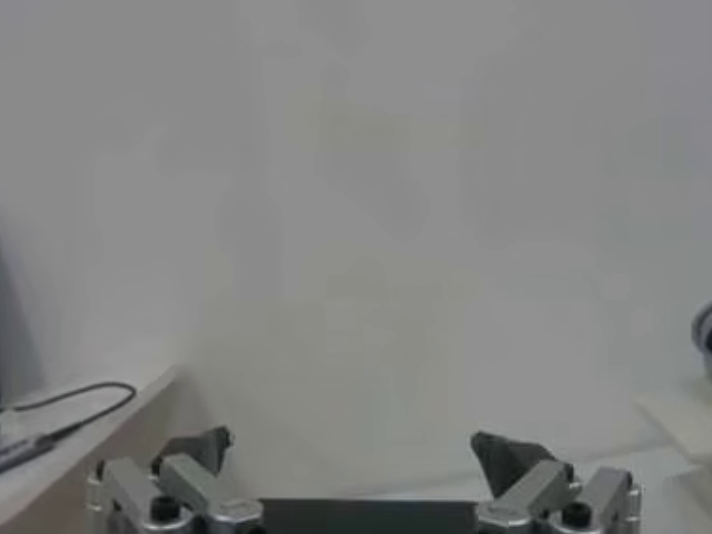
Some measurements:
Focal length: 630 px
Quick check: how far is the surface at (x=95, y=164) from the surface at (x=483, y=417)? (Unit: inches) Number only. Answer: 21.8
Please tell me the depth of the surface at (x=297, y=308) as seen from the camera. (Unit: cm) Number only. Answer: 73.5
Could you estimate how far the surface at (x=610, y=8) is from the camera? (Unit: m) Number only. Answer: 0.657
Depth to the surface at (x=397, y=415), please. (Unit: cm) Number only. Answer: 72.8
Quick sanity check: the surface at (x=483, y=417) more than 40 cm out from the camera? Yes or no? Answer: Yes
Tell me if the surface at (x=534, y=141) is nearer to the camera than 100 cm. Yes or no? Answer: Yes
